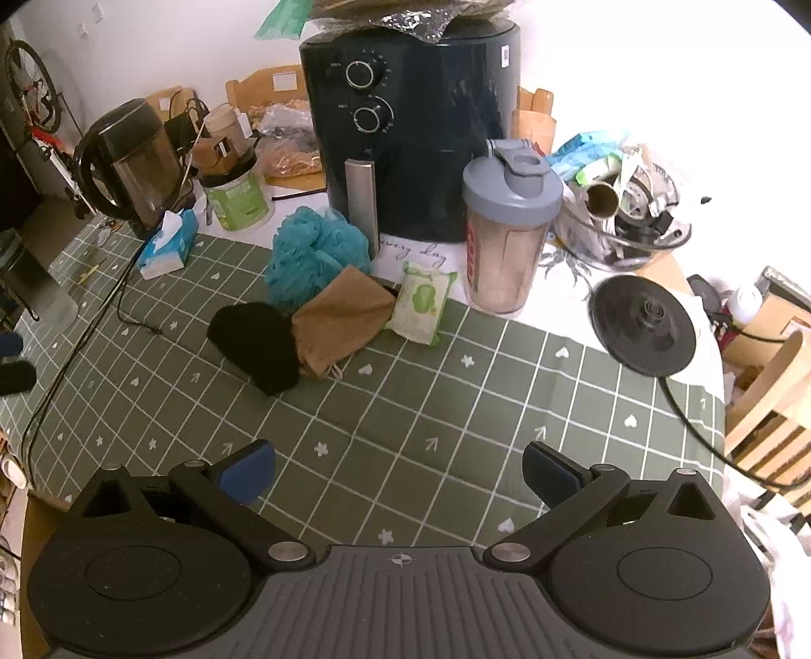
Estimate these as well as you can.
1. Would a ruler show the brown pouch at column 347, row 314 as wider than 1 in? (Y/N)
Y
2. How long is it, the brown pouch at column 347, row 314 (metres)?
0.113 m
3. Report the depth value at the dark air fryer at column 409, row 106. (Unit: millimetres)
318 mm
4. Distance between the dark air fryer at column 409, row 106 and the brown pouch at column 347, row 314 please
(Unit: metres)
0.226 m
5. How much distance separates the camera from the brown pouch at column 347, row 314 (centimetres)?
39.7 cm
